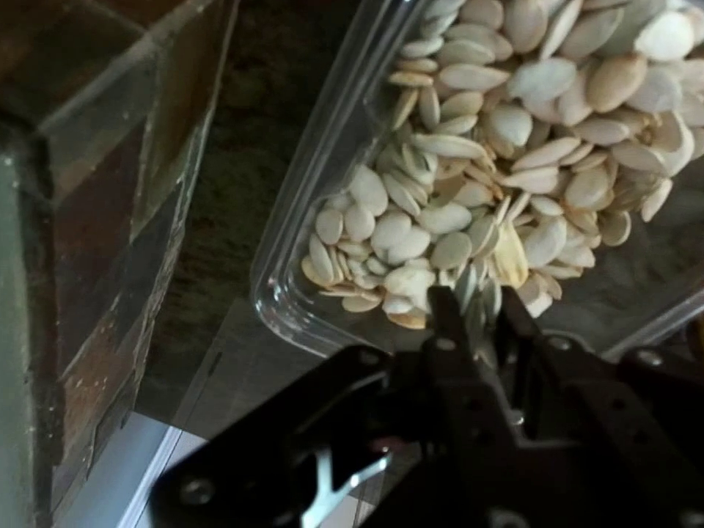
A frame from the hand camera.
What distance separates the spot at (293, 212) from the camera? Roughly is fine. Answer: The camera is 195 millimeters from the spot at (293, 212).
Guess how far the spot at (337, 130) is from the lens. Roughly is fine. Answer: That's 169 millimeters.
need distance the spot at (225, 300) to the spot at (337, 130)
Roughly is fine. Answer: roughly 200 millimeters
Distance from the spot at (599, 88) to the spot at (293, 212)? Roughly is fine. Answer: About 106 millimeters apart.
Please report the distance between the lens and the spot at (213, 34). Roughly is fine. Answer: 192 millimeters.
Depth estimate for the spot at (225, 300), please. Roughly is fine. Answer: It's roughly 343 millimeters from the lens.
Please identify which of the spot at (599, 88) and the spot at (500, 441) is nearest the camera. Answer: The spot at (500, 441) is closest.
